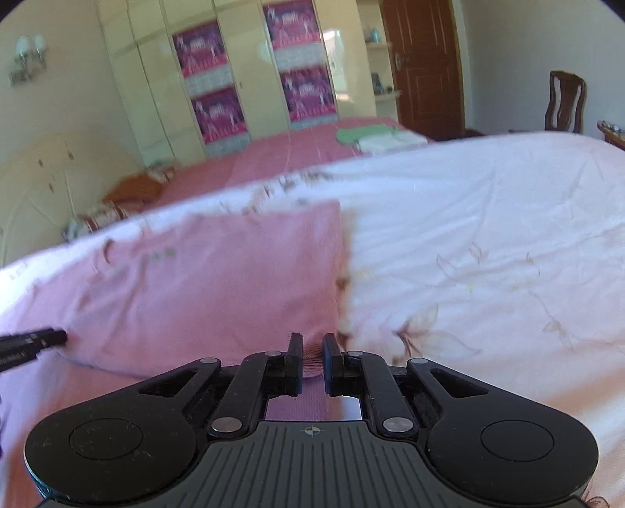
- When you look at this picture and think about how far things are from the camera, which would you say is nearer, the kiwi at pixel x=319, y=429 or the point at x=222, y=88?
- no kiwi visible
- Can the camera see the sweater right now?
- yes
